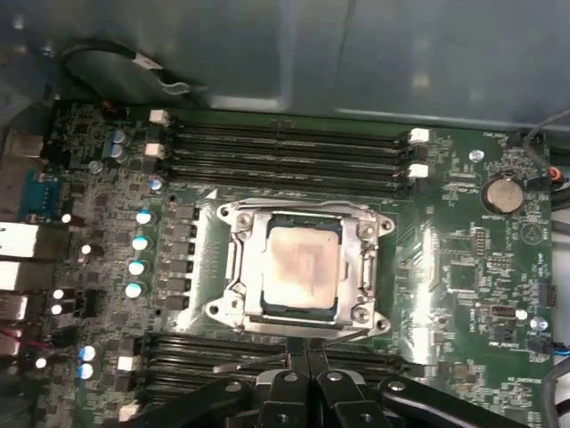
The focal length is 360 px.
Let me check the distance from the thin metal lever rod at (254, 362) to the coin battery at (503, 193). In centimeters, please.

Roughly 16.9 cm.

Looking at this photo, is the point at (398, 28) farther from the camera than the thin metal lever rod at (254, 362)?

No.

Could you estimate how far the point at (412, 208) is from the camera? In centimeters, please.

Roughly 20.6 cm.

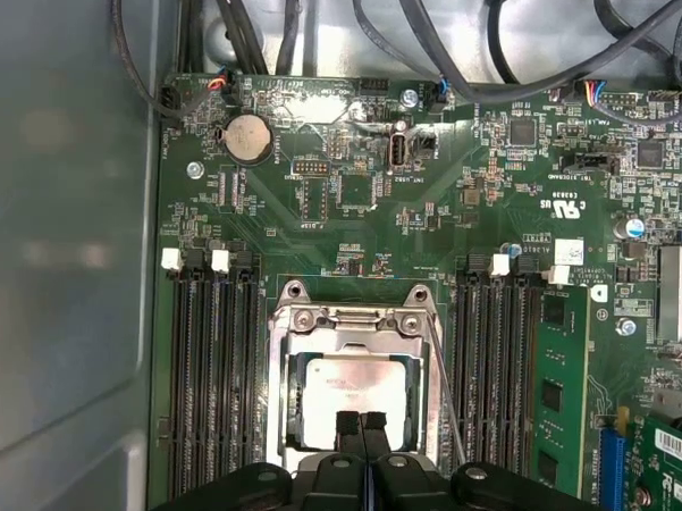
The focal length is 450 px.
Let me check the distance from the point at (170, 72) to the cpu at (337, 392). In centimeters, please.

Roughly 16.2 cm.

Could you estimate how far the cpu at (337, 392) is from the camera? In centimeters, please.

Roughly 19.1 cm.

